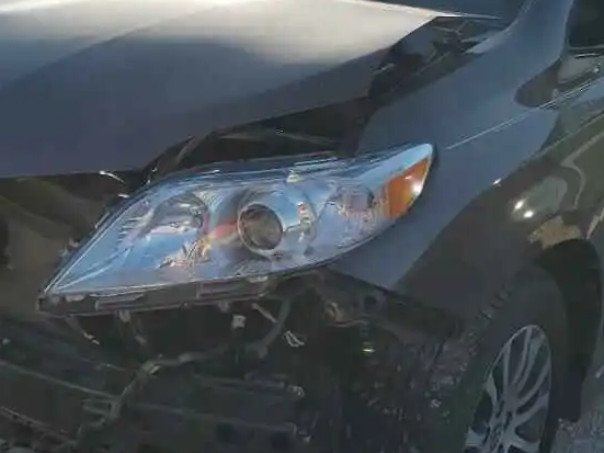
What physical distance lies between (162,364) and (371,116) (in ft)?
2.00

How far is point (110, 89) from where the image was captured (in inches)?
82.9

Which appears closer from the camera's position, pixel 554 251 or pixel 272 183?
pixel 272 183

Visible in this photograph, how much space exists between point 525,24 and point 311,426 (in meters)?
1.06

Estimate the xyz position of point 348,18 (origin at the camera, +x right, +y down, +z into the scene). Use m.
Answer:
(0.10, -0.45, 2.44)

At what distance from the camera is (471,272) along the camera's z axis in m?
2.31

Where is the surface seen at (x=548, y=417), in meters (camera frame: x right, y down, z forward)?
(0.62, 0.48, 2.91)

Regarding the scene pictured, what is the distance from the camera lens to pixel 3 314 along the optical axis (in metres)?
2.39

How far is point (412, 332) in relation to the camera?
2.23m

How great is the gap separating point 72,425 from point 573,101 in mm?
1345

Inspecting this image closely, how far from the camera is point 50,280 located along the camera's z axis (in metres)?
2.13

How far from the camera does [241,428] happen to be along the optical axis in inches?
83.2

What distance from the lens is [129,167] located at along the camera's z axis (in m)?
2.03

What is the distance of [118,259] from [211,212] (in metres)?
0.19

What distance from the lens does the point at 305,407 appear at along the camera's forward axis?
6.99ft

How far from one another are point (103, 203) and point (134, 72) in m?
0.27

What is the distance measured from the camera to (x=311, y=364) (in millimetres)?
2178

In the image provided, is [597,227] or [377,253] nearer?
[377,253]

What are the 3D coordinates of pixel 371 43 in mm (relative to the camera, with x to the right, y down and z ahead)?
(137, -363, 2246)

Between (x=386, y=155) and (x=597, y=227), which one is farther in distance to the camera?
(x=597, y=227)

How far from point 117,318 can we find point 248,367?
28 centimetres
